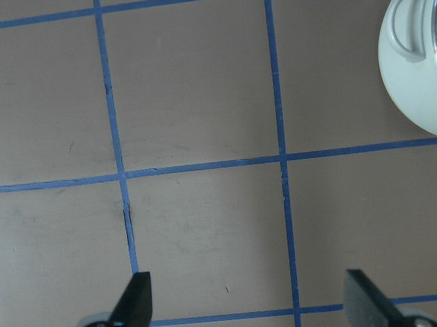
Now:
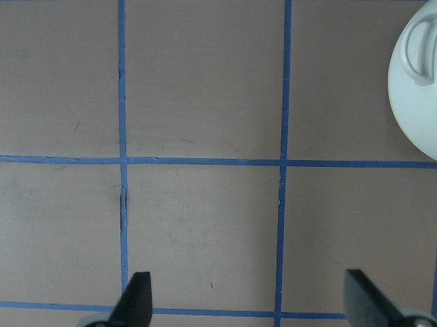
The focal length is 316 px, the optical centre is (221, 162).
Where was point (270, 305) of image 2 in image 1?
[287, 302]
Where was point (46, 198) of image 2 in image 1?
[50, 223]
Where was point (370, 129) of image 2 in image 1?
[367, 112]
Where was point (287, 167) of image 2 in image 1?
[288, 162]
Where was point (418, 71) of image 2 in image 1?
[409, 48]
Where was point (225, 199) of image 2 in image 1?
[229, 201]
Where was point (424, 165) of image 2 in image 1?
[426, 141]
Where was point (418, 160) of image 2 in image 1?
[420, 137]
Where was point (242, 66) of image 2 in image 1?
[229, 65]
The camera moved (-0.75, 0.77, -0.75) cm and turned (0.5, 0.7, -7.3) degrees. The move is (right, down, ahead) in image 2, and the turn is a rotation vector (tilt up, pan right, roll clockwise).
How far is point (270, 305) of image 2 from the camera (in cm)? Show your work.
Match in image 1: (287, 302)
Lens distortion: small
With the camera's turn undone = (287, 302) rotated by (-0.5, -0.7, 7.3) degrees = (265, 312)
Disparity in y = 312 - 305 = 7 px, too small to triangulate
Depth ~ 49.0 cm
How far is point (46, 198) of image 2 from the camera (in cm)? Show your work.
Match in image 1: (50, 223)
Lens distortion: small
With the camera's turn undone = (50, 223) rotated by (-0.5, -0.7, 7.3) degrees = (38, 204)
Disparity in x = 38 - 46 = -8 px, too small to triangulate
Depth ~ 48.7 cm
